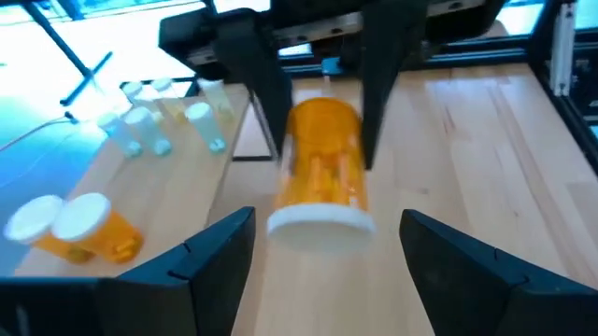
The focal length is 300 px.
If a reach ended at the orange bottle seen at column 320, row 220 instead of the white cap seen at column 28, row 227, which way must the arm go to fix it, left or right?
1: left
2: right
1
Sorting objects by depth in ascending order, with depth measured from the camera, which comes first, the orange bottle seen at column 320, row 220 or the white cap seen at column 28, row 227?
1: the white cap
2: the orange bottle
2
To line the orange bottle seen at column 320, row 220 up vertically with the white cap seen at column 28, row 227 in the picture, must the orange bottle seen at column 320, row 220 slide to the left?
1: yes
2: no
1
If a point cloud filter discards everything beyond a cutoff distance, which of the orange bottle seen at column 320, row 220 or the white cap seen at column 28, row 227 could survive while the other is cut?
1: the orange bottle
2: the white cap
1
